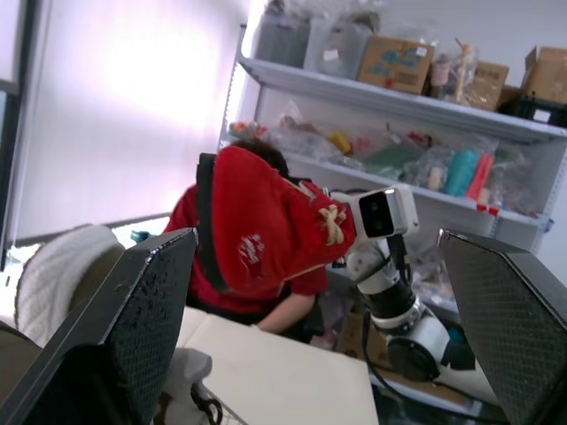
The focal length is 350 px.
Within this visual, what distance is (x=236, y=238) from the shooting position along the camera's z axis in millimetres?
187

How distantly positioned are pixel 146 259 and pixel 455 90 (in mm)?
1768

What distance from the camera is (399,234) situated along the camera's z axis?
31.2 centimetres

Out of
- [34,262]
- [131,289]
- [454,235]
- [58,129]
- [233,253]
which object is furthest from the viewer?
[58,129]

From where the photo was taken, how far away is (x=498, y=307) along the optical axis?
0.076 meters

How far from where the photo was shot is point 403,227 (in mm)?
309

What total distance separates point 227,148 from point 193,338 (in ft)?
2.013

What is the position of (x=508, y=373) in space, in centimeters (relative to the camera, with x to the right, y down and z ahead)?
(4.8, 3.5, 7.4)

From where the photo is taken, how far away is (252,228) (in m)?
0.191

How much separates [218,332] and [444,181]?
125.9cm

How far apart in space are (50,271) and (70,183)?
101.9 centimetres

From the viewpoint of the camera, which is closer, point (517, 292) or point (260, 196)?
point (517, 292)

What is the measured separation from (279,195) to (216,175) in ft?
0.130

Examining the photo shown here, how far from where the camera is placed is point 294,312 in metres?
1.123

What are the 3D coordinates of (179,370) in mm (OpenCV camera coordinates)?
(-94, 142, 311)

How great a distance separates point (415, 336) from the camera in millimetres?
412

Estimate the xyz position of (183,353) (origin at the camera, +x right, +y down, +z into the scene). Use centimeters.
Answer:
(-9.4, 13.2, 32.4)

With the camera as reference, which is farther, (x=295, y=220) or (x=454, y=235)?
(x=295, y=220)

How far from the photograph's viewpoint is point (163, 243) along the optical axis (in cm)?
8.1

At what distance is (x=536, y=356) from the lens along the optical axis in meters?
0.065

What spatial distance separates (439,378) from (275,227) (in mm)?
347

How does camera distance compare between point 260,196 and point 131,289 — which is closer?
point 131,289

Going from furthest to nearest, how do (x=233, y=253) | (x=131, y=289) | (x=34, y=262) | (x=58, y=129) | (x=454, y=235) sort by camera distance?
(x=58, y=129), (x=34, y=262), (x=233, y=253), (x=454, y=235), (x=131, y=289)
